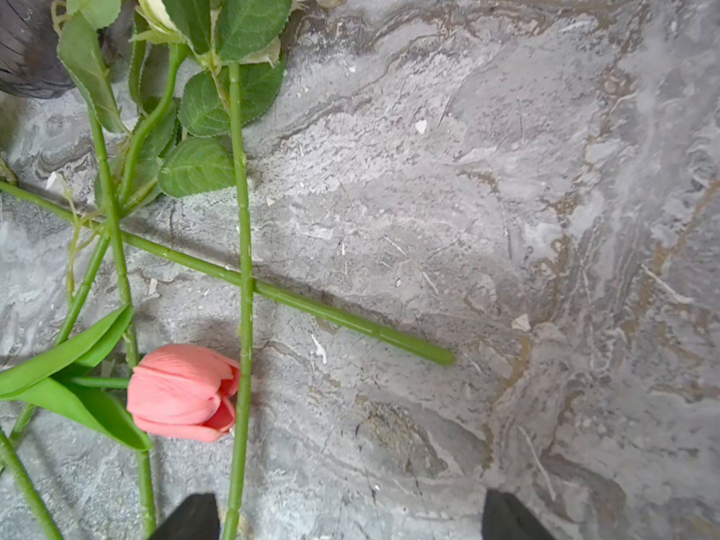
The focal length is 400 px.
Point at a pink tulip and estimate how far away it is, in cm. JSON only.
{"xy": [183, 394], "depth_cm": 16.0}
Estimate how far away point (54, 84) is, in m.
0.266
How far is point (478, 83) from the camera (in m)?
0.170
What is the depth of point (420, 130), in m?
0.176
